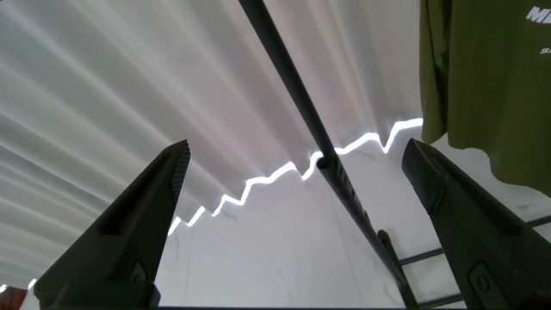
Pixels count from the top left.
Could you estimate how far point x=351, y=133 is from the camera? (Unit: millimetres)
Estimated at 1313 millimetres.
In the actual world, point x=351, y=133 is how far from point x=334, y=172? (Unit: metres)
The distance is about 0.969 metres.
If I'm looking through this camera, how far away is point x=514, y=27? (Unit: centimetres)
36.1 centimetres from the camera.
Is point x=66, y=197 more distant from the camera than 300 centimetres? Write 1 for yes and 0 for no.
0
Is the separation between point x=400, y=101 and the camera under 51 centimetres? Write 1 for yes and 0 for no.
0
